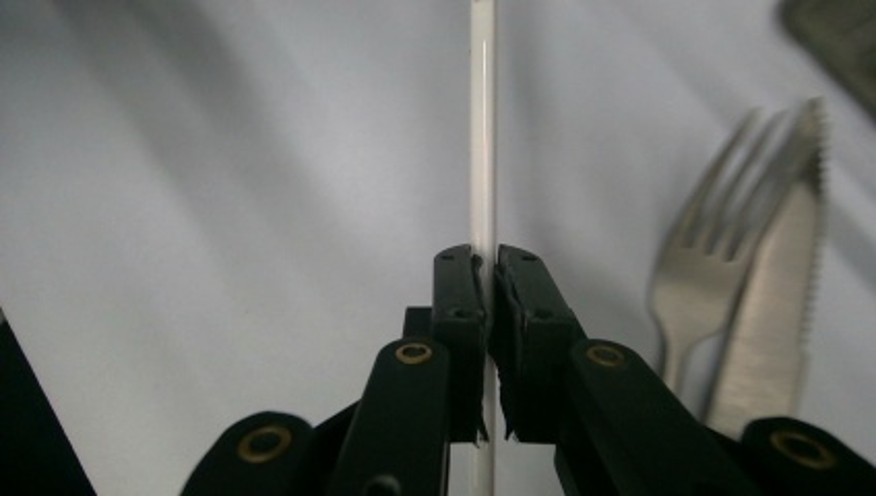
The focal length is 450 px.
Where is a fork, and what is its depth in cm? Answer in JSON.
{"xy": [728, 211], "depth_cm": 13.1}
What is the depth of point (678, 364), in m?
0.126
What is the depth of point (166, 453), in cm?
14.6
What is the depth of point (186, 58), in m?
0.162
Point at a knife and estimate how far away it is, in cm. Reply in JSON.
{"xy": [755, 391], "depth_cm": 12.4}
